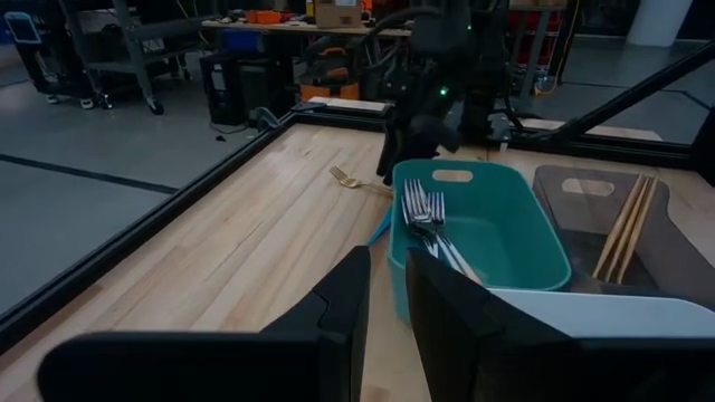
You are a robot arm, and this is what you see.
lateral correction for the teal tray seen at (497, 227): right
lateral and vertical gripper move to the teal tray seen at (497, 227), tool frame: 159 mm to the right, 124 mm down
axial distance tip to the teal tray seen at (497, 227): 314 mm
